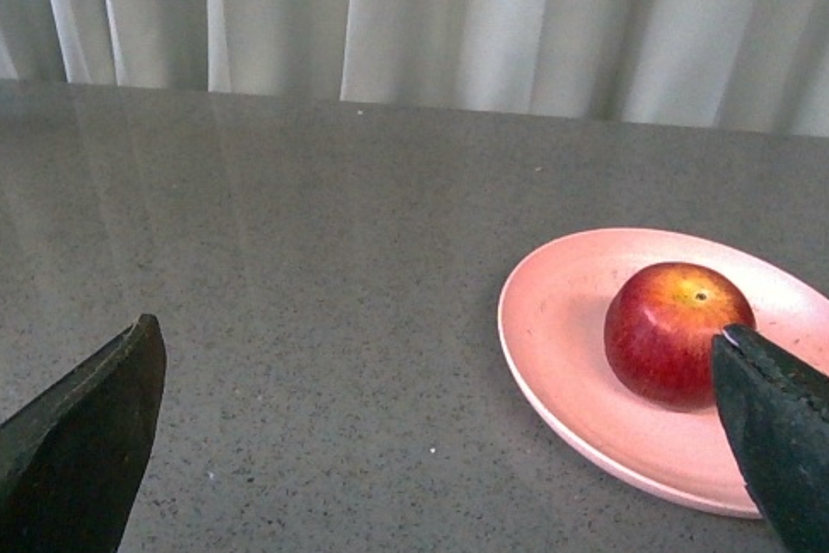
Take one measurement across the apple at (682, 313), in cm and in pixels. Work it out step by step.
Actual span ~ 8.0 cm
Edges: (638, 392), (708, 268)
Span in pixels = sqrt((708 - 638)**2 + (392 - 268)**2) = 142 px
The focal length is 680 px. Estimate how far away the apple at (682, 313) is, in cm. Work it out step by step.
Distance = focal length * actual span / span in pixels = 680 * 8.0 / 142 = 38.3 cm
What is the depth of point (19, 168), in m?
0.63
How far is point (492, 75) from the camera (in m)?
0.72
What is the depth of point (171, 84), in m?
0.79
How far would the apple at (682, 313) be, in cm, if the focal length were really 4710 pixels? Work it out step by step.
Distance = focal length * actual span / span in pixels = 4710 * 8.0 / 142 = 265.4 cm
